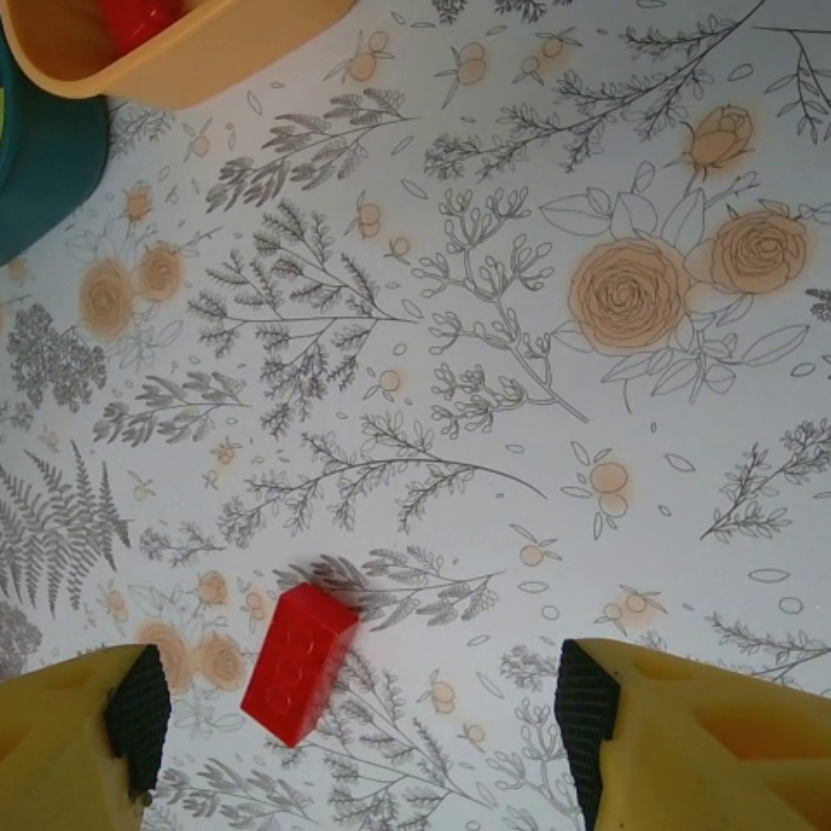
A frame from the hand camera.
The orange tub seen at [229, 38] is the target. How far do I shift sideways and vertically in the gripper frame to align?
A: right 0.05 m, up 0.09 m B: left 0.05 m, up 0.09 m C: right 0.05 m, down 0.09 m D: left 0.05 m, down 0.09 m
B: left 0.05 m, up 0.09 m

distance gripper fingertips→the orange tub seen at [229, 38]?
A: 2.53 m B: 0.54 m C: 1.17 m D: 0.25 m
D: 0.25 m

